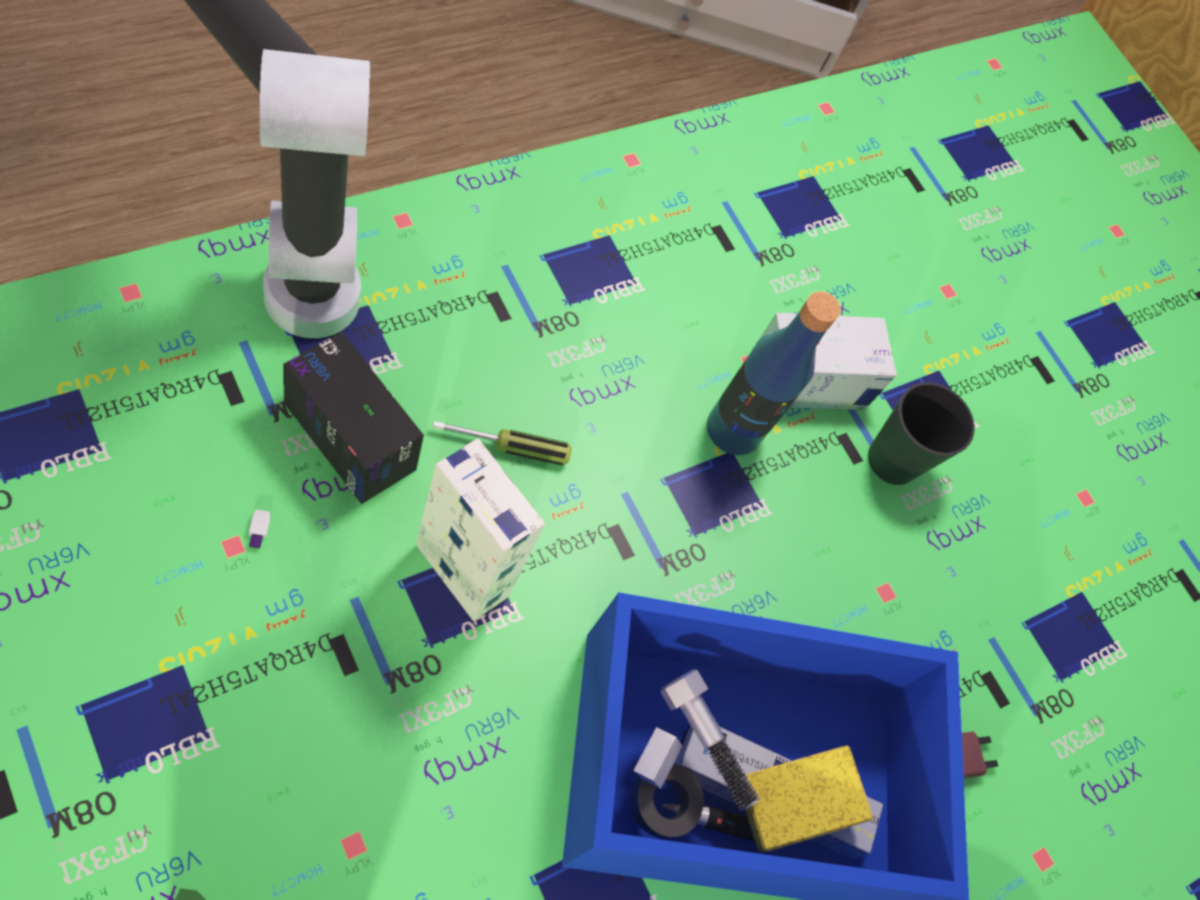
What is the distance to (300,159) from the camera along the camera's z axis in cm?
88.9

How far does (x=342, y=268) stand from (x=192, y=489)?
0.236 m

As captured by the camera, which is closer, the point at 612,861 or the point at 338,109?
the point at 338,109

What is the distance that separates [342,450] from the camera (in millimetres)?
1020

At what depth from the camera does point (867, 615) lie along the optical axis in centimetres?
113.2

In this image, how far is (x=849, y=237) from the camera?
1337 mm

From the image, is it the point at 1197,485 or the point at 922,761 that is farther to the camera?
the point at 1197,485

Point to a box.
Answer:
(477, 528)

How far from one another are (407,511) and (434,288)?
9.65 inches

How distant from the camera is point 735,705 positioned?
3.474 ft

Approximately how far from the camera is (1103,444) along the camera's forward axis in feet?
4.233

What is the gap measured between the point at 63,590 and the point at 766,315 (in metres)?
0.736

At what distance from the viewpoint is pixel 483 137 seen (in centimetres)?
214.5

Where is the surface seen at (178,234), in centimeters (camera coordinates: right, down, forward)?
(-68.8, -35.2, 191.5)

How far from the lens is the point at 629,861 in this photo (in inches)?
35.66

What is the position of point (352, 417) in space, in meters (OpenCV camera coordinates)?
(-0.214, -0.028, 1.016)

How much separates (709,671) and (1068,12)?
224.4cm

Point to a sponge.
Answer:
(806, 799)

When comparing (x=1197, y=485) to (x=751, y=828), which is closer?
(x=751, y=828)
